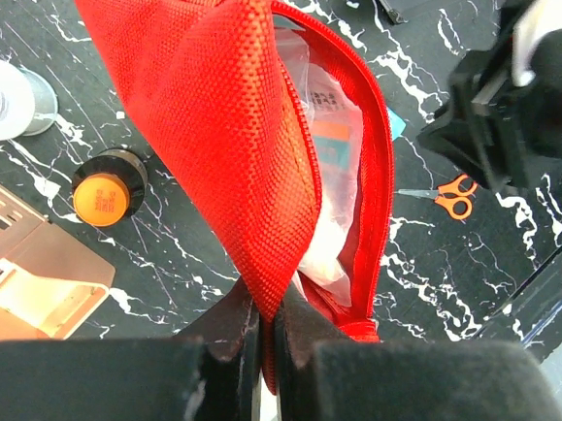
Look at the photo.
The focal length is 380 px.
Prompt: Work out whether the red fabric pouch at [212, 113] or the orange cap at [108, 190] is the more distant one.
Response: the orange cap

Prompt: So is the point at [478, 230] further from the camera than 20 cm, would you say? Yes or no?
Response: yes

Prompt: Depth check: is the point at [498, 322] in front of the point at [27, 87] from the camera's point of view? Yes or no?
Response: no

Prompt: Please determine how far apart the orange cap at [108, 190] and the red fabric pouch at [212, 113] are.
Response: 15.8 cm

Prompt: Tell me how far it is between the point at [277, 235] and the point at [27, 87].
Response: 21.2 cm

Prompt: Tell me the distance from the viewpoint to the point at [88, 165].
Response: 23.2 cm

